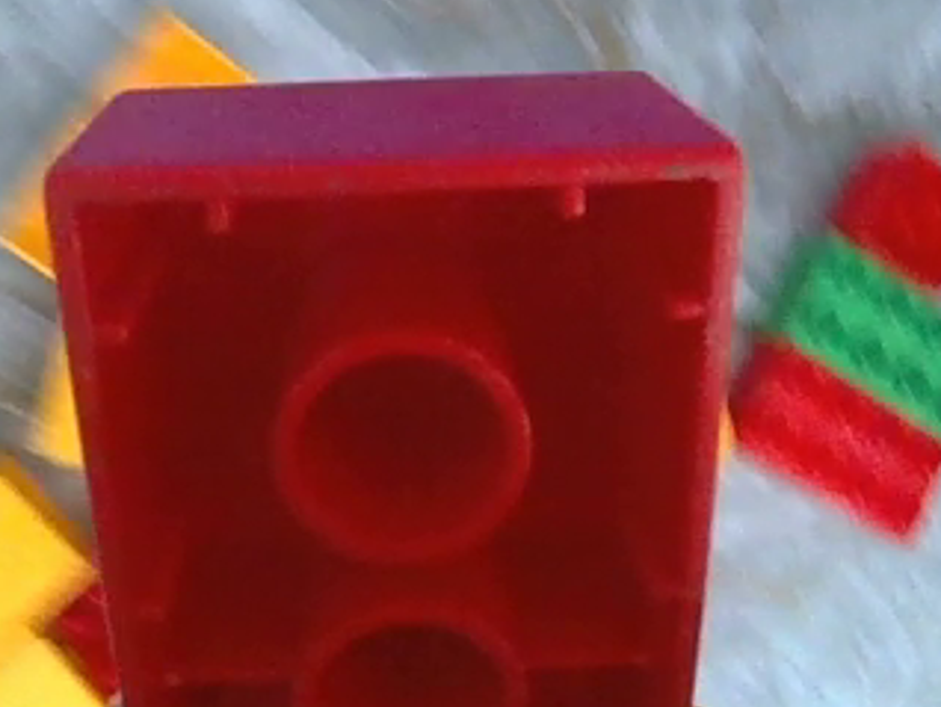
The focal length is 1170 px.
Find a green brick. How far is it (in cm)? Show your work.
Location: (844, 309)
Edges: (858, 383), (916, 291)
Apparent size = sqrt((916 - 858)^2 + (383 - 291)^2) = 109 px
Physical size ≈ 3.0 cm
Depth = focal length * physical size / apparent size = 1170 * 3.0 / 109 = 32.2 cm
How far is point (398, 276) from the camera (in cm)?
6.4
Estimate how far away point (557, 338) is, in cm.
6.9
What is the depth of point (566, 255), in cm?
6.8
